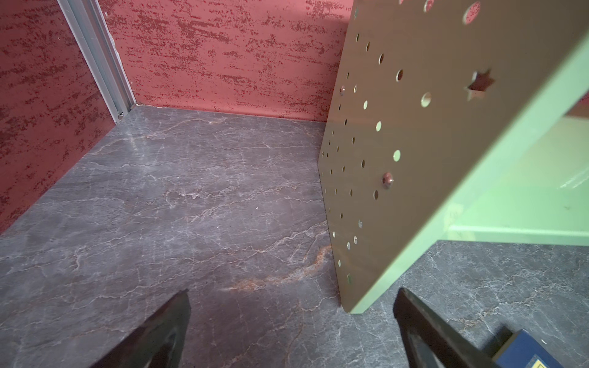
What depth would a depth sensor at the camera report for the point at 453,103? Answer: About 3.1 in.
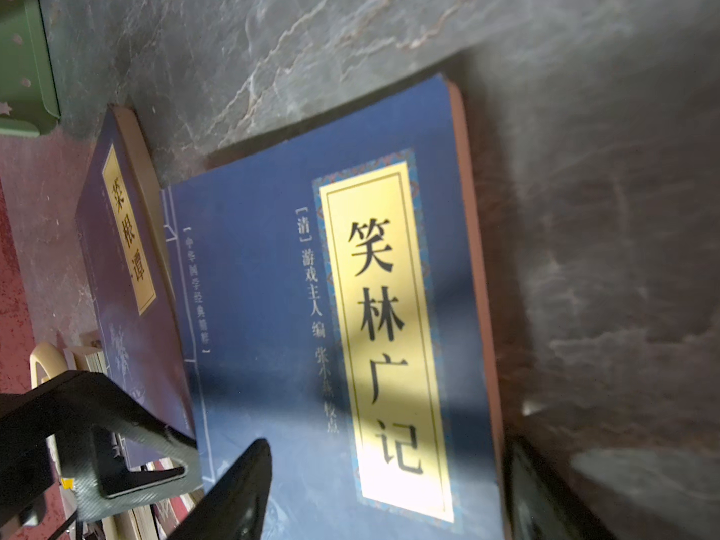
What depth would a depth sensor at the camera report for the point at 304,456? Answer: About 4.8 in.
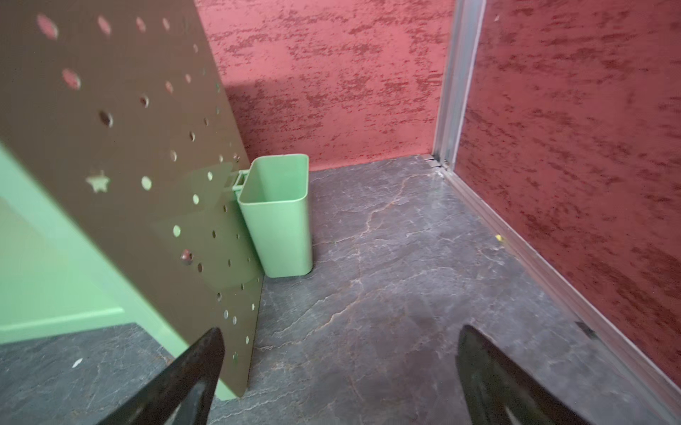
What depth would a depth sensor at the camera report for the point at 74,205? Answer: About 3.4 in.
